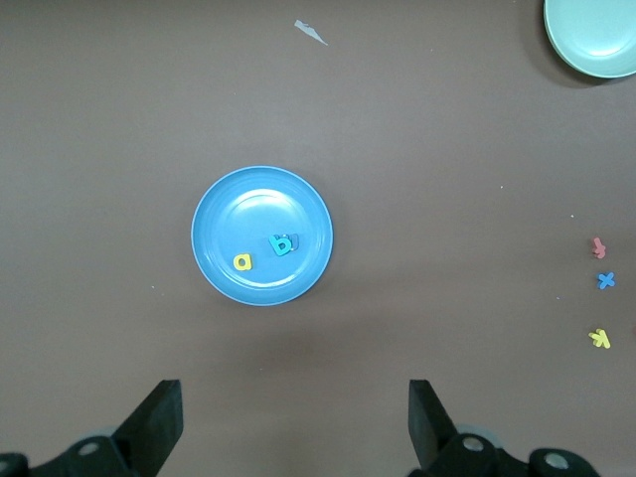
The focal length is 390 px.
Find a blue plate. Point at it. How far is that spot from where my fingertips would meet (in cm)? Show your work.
Where the fingertips would meet: pixel (296, 388), depth: about 16.4 cm
Blue plate: pixel (261, 213), depth: about 55.2 cm
Forward = object depth - fingertip depth = 55.2 - 16.4 = 38.8 cm
Right of the fingertips: about -7.4 cm
Down from the fingertips: about -10.5 cm
Total distance = sqrt(forward^2 + right^2 + down^2) = sqrt(38.8^2 + (-7.4)^2 + (-10.5)^2) = 40.9 cm
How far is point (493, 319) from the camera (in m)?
0.594
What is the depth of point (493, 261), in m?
0.584
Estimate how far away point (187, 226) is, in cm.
55.8
